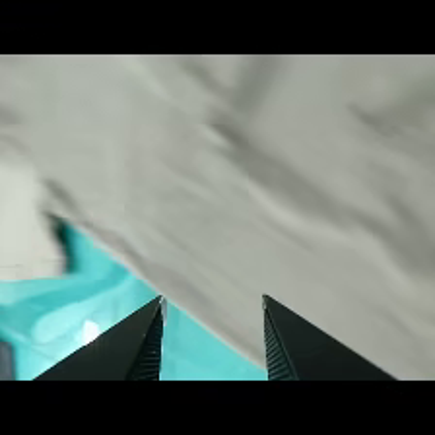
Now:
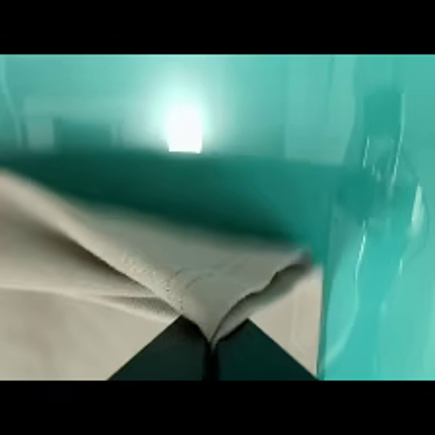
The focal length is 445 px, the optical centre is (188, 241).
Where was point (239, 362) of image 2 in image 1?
on the gripper
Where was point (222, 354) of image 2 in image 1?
on the gripper
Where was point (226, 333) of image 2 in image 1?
on the gripper
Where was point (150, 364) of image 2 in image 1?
on the gripper
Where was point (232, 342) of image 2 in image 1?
on the gripper
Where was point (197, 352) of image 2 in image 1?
on the gripper
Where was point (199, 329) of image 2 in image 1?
on the gripper
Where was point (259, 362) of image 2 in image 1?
on the gripper
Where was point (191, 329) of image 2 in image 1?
on the gripper
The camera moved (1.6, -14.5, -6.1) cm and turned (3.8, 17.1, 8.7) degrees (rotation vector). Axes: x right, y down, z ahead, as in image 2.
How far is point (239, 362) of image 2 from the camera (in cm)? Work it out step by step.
In image 1: it moves with the camera, so can't triangulate
Depth by eye ~ 11.9 cm
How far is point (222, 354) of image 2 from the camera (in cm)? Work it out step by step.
In image 1: it moves with the camera, so can't triangulate
Depth by eye ~ 12.8 cm
